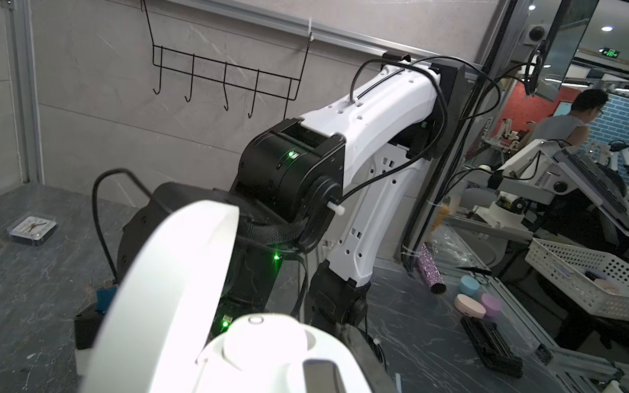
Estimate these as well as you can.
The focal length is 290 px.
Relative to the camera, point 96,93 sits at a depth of 64 centimeters.
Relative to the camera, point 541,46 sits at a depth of 48 centimeters.
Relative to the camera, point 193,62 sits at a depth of 62 centimeters.
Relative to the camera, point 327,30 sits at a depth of 59 centimeters.
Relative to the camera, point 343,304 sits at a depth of 45 centimeters.
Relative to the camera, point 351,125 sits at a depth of 26 centimeters.
